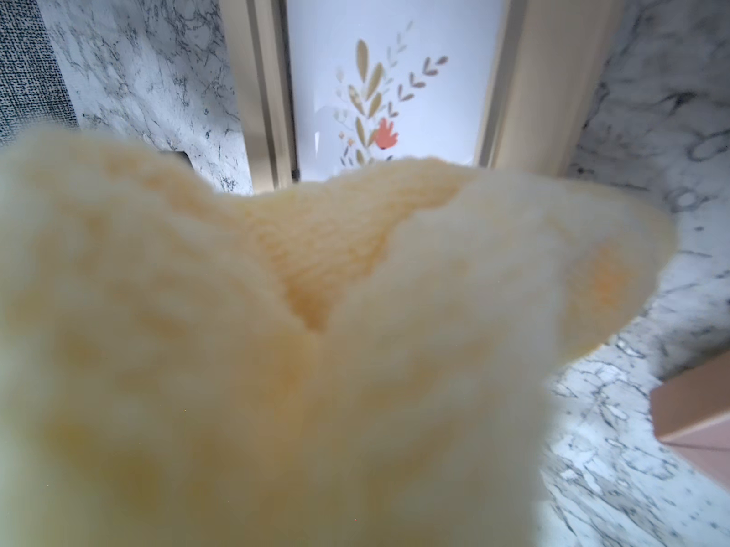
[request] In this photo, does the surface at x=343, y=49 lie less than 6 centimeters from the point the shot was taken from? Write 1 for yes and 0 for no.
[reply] 0
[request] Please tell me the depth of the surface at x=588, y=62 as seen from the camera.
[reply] 9 centimeters
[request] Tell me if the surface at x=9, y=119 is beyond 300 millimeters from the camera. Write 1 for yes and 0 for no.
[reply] 1
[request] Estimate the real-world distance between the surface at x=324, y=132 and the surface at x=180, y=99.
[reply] 16 centimeters
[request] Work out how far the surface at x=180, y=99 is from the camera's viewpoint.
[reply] 23 centimeters
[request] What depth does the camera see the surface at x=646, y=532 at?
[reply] 15 centimeters
